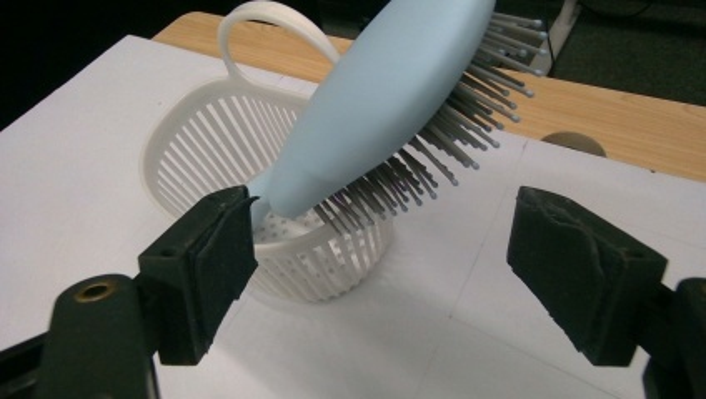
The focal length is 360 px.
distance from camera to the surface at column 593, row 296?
Somewhere near 70 mm.
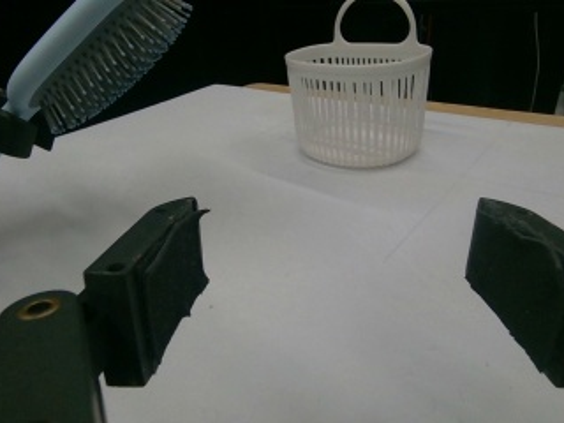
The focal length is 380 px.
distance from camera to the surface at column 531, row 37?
Somewhere near 1359 mm.
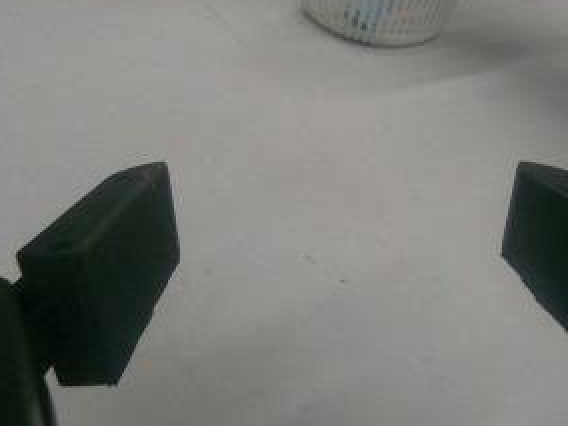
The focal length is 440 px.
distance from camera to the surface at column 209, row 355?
Somewhere near 153 mm.
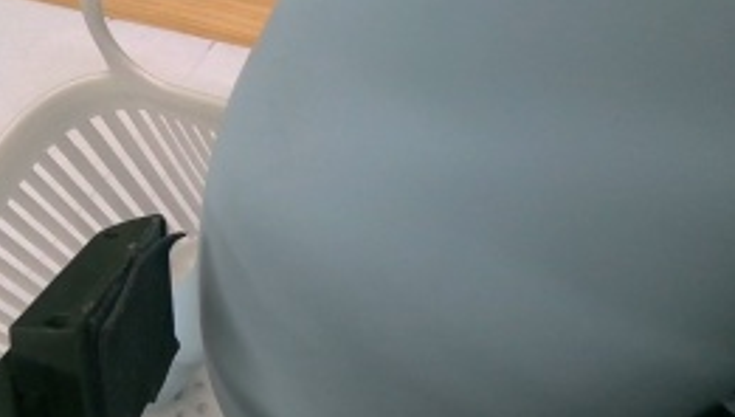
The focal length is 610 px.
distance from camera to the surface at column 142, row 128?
Somewhere near 184 mm.
